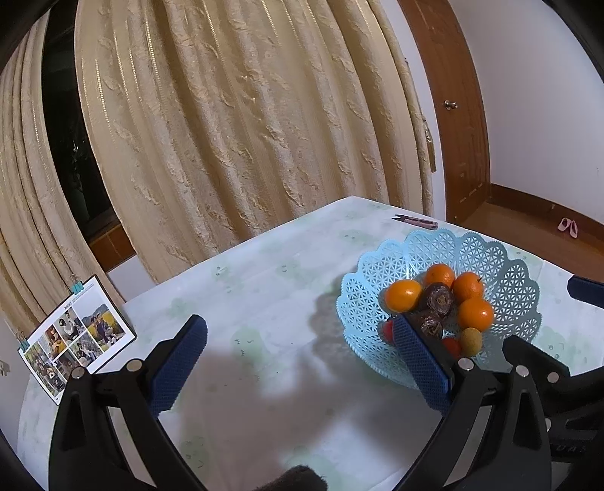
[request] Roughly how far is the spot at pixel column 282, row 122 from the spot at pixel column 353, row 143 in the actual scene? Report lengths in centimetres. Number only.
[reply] 27.5
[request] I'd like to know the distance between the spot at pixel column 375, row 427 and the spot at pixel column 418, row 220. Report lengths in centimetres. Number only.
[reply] 36.7
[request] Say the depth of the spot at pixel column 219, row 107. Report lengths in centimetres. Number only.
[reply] 58.6
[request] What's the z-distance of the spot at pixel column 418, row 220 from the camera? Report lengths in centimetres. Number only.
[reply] 40.2
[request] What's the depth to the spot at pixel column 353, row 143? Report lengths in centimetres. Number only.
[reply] 77.9
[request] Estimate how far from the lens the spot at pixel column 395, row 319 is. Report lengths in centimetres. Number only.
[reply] 10.8
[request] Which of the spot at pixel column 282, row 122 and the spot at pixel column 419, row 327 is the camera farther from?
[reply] spot at pixel column 282, row 122
